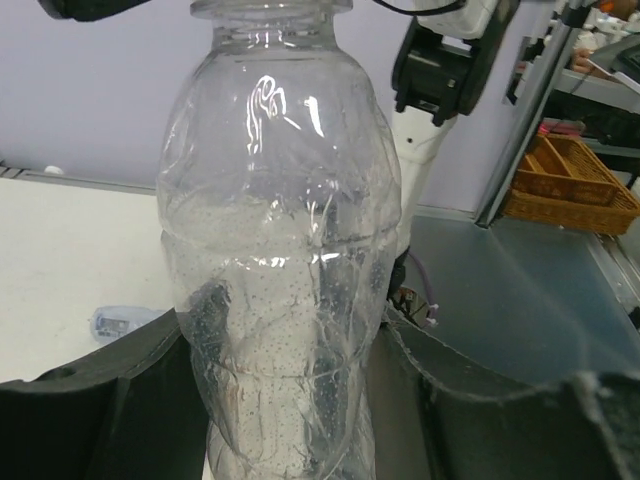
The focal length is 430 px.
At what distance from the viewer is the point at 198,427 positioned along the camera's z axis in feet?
0.344

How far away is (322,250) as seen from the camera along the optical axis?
8.2 centimetres

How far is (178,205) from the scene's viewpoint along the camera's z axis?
0.269 ft

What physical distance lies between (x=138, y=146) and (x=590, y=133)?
1.287m

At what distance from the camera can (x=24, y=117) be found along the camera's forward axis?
0.847 meters

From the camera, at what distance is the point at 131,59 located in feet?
2.501

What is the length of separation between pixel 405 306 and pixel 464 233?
0.852ft

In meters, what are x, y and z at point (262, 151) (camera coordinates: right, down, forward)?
(-0.010, -0.016, 0.078)

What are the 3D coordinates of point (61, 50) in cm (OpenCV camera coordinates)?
(-46.3, -33.9, 75.7)

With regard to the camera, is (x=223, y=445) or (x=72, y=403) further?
(x=223, y=445)

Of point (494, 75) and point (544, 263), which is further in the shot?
point (544, 263)

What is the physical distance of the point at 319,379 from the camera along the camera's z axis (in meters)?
0.091

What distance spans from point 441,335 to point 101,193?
690 mm

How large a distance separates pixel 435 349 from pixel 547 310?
75.9cm

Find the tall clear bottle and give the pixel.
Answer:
(276, 199)

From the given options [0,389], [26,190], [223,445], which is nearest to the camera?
[0,389]

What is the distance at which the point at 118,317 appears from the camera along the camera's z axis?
57.3 cm

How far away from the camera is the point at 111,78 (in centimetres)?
78.6
